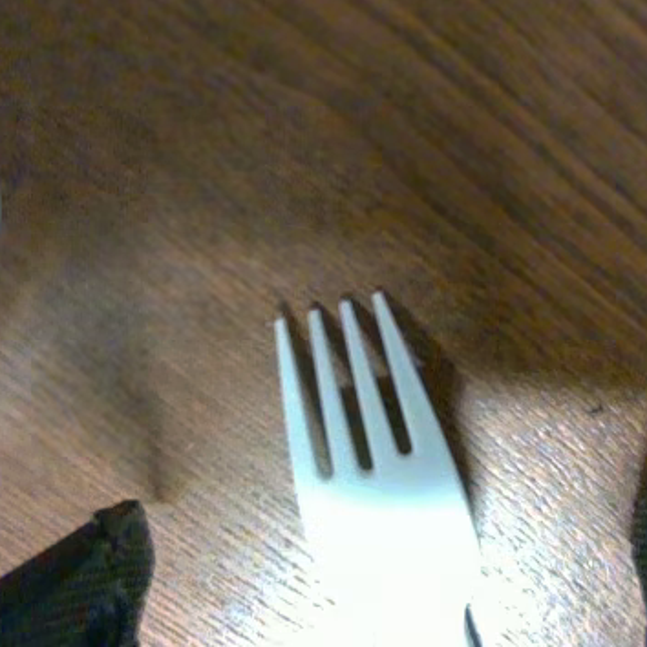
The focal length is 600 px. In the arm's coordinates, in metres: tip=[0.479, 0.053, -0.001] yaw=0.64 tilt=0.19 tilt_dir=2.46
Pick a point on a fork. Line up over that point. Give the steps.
Fork: at (384, 503)
Going straight down, the gripper lands at: (375, 533)
Offset right in the picture ~ 0.002 m
Offset up in the picture ~ 0.009 m
Picture right, in the arm's axes = (cos(yaw), sin(yaw)) = (cos(0.64), sin(0.64)) = (0.802, 0.597)
Picture up, in the arm's axes = (-sin(yaw), cos(yaw)) = (-0.597, 0.802)
Move = offset right * picture right + offset up * picture up = 0.002 * (0.802, 0.597) + 0.009 * (-0.597, 0.802) = (-0.004, 0.008) m
Target = tip + move = (0.479, 0.053) + (-0.004, 0.008) = (0.475, 0.061) m
Distance to move = sqrt((-0.004)**2 + 0.008**2) = 0.009 m
Already lined up (within 0.02 m)? 0.009 < 0.02, so yes
